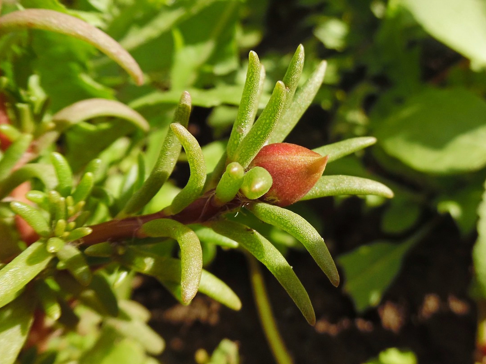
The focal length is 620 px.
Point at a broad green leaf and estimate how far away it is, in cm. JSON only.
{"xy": [443, 131], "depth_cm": 13.2}
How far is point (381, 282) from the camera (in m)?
0.14
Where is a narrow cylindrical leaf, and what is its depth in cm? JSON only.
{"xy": [161, 162], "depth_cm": 7.3}
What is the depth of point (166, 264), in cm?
7.3
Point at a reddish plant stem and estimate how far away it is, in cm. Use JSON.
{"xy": [136, 222], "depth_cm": 7.4}
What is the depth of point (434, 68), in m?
0.16
